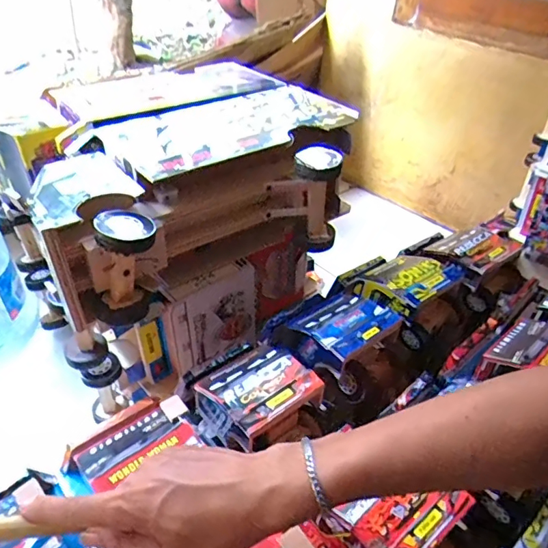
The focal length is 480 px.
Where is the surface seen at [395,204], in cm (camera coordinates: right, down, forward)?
(35.3, -20.1, 140.0)

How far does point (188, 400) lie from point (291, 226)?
0.27 metres

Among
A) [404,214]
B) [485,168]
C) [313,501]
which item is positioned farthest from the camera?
[404,214]

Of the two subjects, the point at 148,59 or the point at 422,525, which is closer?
the point at 422,525

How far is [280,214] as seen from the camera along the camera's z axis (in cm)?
67.4

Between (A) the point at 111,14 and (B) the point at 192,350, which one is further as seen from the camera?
(A) the point at 111,14

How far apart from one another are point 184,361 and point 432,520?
387 millimetres

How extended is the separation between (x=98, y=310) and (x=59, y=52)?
2.33 m

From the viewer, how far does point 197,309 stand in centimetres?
64.4

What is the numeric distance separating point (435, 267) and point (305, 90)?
0.33m

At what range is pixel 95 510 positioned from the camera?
322 mm

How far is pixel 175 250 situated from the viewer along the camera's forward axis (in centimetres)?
59.6

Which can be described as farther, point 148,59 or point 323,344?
point 148,59

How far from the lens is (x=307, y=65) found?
1.29 meters

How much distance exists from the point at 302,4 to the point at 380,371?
3.712ft

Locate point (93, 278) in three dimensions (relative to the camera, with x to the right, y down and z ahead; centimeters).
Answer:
(-19.9, 0.5, 53.5)

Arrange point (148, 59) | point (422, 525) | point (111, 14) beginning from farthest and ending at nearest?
point (148, 59)
point (111, 14)
point (422, 525)

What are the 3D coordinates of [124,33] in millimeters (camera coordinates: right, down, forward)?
(-691, -1110, 2228)

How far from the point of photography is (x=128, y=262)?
53.4 centimetres

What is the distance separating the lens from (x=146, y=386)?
0.70 meters

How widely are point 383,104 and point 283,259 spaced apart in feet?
2.29

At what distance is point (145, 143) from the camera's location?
1.992 ft

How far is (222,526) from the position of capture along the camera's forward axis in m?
0.30
